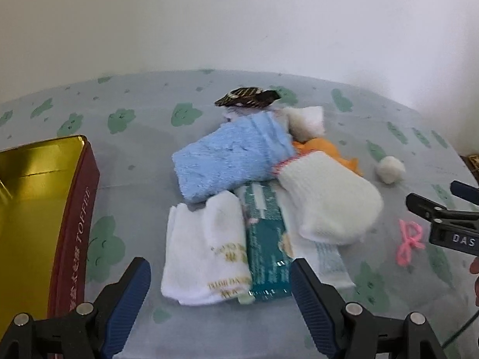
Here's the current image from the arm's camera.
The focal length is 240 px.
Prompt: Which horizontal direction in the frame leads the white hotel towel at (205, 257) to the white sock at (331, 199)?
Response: Right

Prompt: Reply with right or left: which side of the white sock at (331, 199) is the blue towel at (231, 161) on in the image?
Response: Left

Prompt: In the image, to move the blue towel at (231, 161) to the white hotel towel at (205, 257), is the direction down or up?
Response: Down

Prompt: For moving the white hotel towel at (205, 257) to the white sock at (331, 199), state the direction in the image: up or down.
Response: Up

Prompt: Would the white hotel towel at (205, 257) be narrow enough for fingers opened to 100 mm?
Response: Yes

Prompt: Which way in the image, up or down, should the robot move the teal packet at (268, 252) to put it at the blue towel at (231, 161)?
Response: Up

